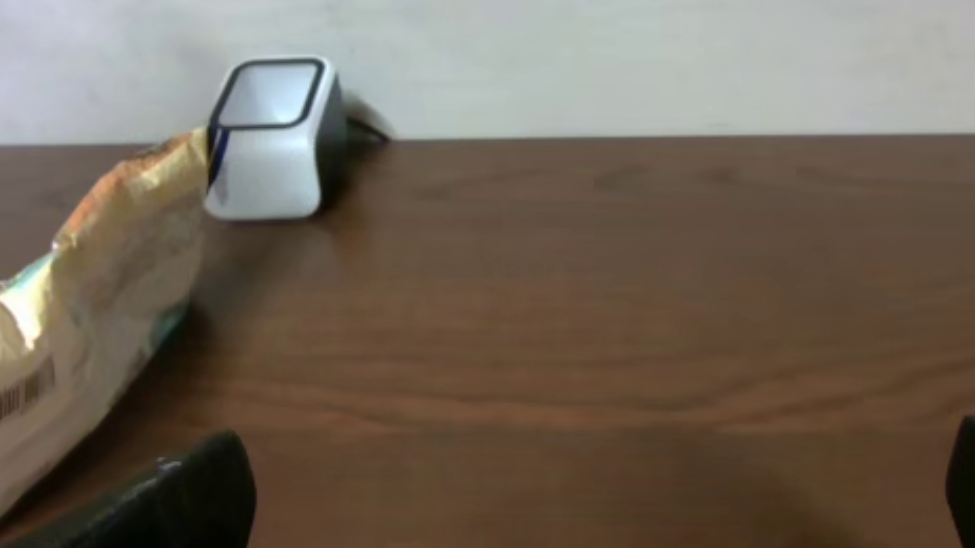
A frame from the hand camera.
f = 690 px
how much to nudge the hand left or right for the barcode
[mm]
My estimate is 230 mm to the left.

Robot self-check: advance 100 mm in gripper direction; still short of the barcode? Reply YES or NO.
YES

